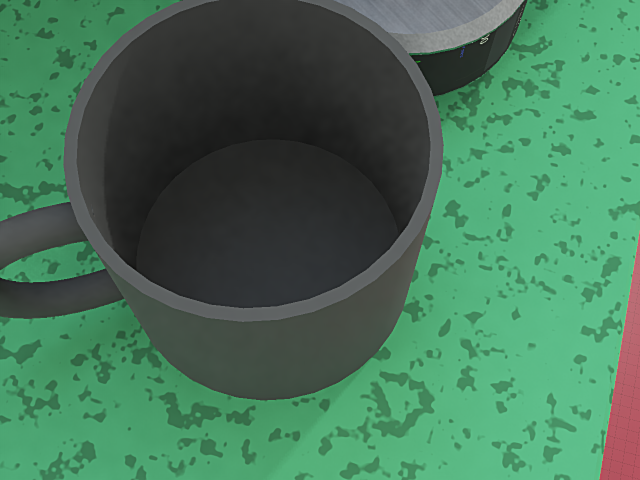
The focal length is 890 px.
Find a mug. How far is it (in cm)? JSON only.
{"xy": [244, 192], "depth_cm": 27.9}
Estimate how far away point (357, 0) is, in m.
0.27
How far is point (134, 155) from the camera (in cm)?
24.7
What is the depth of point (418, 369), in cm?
26.1
